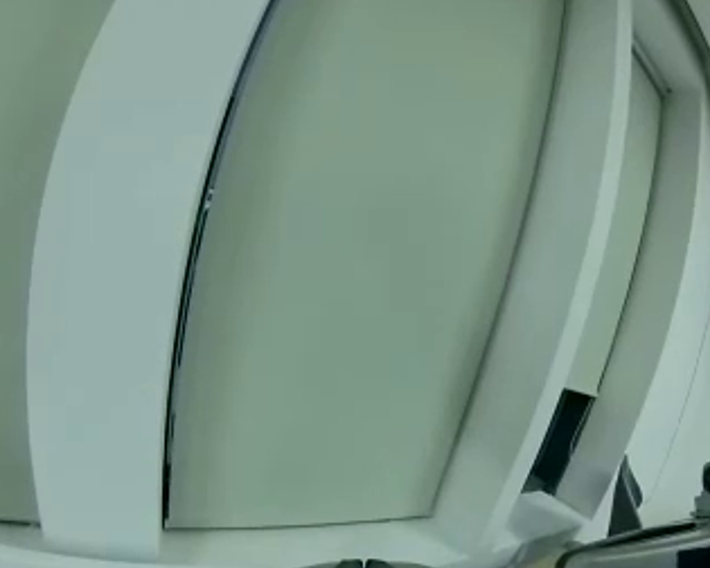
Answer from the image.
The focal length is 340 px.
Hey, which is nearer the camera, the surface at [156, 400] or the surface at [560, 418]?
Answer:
the surface at [156, 400]
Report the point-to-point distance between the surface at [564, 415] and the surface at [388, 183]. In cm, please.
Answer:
144.7 centimetres
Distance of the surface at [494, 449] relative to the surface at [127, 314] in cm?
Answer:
94.3 centimetres
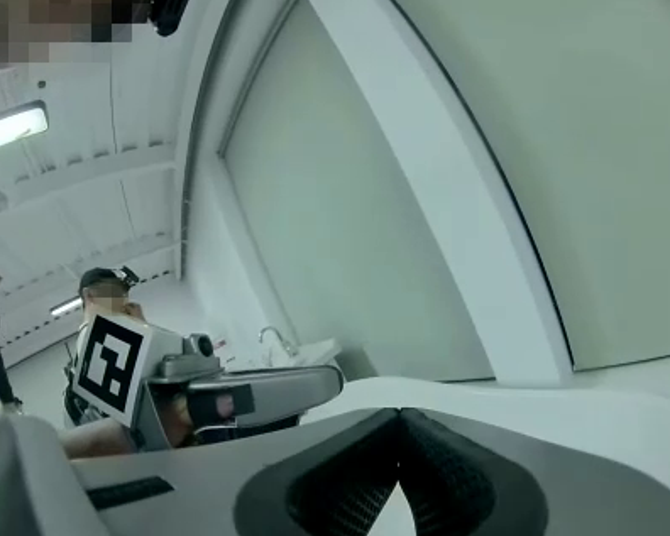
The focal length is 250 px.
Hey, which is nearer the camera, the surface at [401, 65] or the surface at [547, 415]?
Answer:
the surface at [547, 415]
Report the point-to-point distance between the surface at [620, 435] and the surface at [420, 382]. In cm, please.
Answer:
73.1 centimetres
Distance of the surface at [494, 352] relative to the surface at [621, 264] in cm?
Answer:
48.3 centimetres
